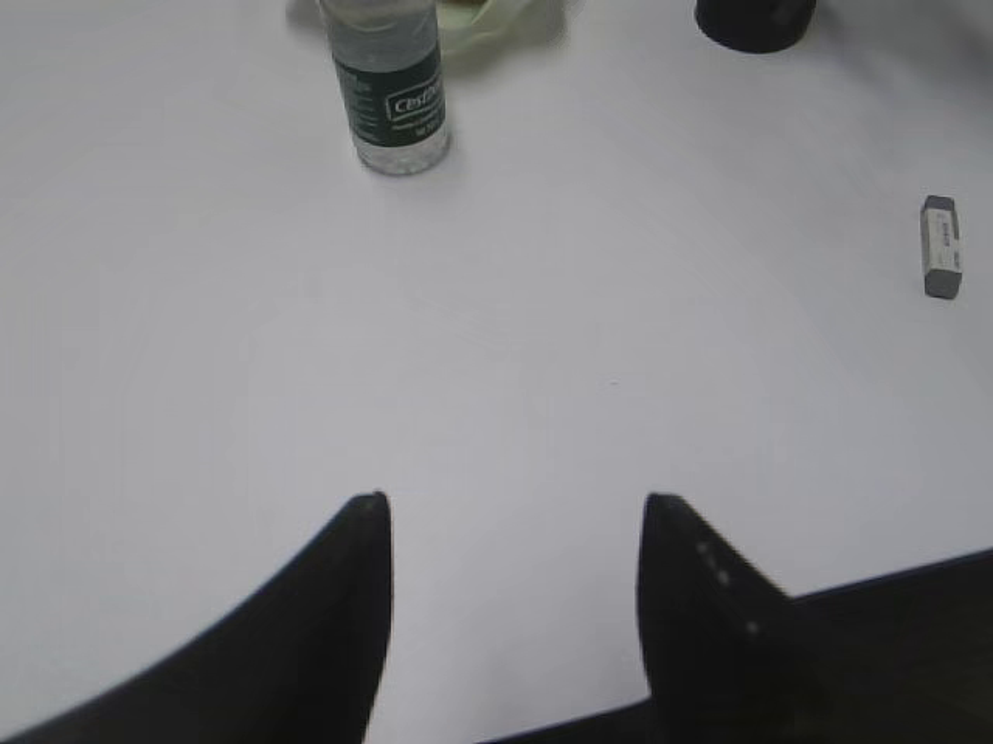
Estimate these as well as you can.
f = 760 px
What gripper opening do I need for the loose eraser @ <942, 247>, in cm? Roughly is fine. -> 2
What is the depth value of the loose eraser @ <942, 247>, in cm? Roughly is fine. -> 42
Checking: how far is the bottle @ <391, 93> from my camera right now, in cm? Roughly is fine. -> 41
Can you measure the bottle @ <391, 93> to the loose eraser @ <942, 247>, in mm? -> 309
